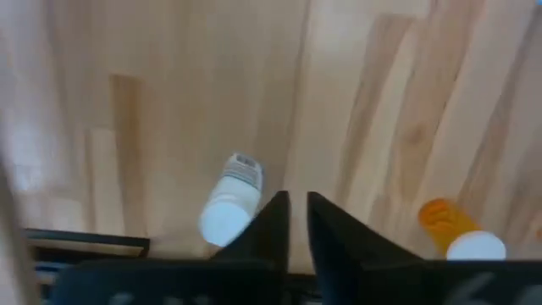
Horizontal direction the orange bottle at (458,228) must be moved in the image to align with the gripper: left.
from the camera's view, the orange bottle at (458,228) is, relative to the white bottle at (230,199), on the right.
